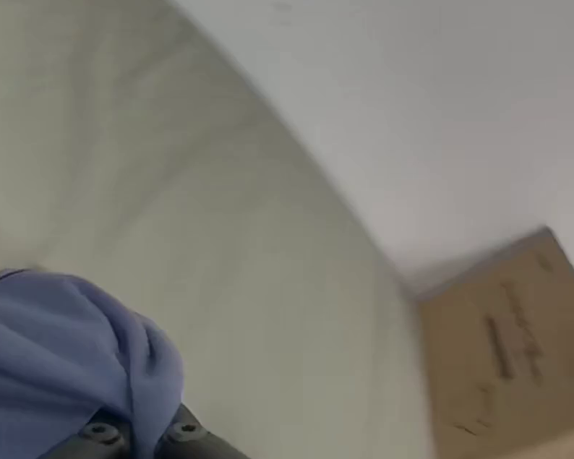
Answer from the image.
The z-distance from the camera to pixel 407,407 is 850mm.
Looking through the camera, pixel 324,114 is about 981mm away.
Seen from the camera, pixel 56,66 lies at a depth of 369mm.
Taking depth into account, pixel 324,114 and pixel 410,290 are 612mm apart.
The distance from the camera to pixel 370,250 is 1138mm.
